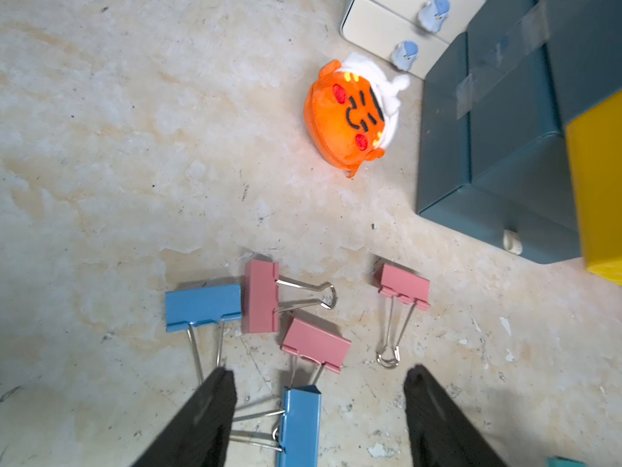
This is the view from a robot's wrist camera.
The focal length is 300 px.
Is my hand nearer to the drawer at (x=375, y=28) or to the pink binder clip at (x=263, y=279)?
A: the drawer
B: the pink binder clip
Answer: B
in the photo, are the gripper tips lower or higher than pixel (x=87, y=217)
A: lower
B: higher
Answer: A
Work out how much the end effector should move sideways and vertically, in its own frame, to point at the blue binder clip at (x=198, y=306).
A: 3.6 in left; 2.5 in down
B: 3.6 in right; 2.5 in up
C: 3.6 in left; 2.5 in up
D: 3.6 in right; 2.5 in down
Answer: A
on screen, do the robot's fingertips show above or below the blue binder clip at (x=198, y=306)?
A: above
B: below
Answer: B
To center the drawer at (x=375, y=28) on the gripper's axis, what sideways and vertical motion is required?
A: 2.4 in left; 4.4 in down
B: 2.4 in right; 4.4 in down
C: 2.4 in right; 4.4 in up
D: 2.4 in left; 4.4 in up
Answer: C
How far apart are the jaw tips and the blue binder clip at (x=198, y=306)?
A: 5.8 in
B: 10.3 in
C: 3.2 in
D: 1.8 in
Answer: A
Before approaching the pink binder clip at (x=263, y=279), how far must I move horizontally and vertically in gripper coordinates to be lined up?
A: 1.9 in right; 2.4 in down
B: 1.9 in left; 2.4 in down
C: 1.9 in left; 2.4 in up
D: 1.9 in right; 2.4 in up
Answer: B
